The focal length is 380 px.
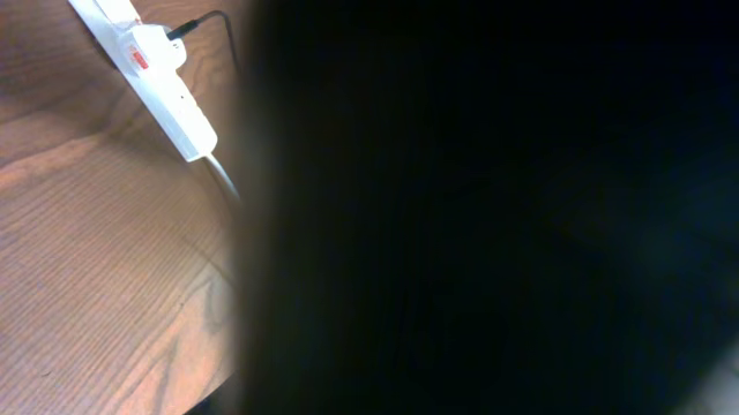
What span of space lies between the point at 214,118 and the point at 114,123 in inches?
6.89

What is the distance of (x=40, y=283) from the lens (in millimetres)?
271

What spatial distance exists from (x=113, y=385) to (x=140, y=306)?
6.8cm

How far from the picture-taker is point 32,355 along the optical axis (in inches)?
10.01

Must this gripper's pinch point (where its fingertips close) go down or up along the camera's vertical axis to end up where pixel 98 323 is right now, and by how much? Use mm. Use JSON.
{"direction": "down", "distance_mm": 60}

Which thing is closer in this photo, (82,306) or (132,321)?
(82,306)

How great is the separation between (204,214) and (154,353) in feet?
0.564

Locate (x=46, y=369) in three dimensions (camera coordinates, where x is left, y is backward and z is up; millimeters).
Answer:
(227, -259, -113)

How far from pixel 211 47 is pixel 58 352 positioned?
488mm

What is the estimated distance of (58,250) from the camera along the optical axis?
0.288 meters

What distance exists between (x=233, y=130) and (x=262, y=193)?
10.5cm

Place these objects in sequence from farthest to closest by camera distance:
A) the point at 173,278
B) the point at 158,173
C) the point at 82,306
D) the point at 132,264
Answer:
the point at 158,173, the point at 173,278, the point at 132,264, the point at 82,306

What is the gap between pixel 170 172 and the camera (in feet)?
1.394

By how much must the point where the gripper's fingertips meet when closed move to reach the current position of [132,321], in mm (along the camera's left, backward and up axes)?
(211, -233, -66)

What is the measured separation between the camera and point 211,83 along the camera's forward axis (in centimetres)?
56.2

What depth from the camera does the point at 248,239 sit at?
1.727 feet

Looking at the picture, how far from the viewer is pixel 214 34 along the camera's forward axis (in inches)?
24.28

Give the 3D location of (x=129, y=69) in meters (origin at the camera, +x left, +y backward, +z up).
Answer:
(0.257, -0.394, 0.147)

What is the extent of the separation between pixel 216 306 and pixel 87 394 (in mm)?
159

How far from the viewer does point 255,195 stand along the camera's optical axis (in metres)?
0.581

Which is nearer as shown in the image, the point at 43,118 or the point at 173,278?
the point at 43,118

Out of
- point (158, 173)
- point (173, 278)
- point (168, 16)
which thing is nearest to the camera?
point (173, 278)

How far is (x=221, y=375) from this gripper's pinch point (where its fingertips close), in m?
0.379

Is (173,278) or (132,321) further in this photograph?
(173,278)

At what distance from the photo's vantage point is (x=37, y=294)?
0.876 ft

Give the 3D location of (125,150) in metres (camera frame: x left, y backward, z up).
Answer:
(0.249, -0.375, 0.058)
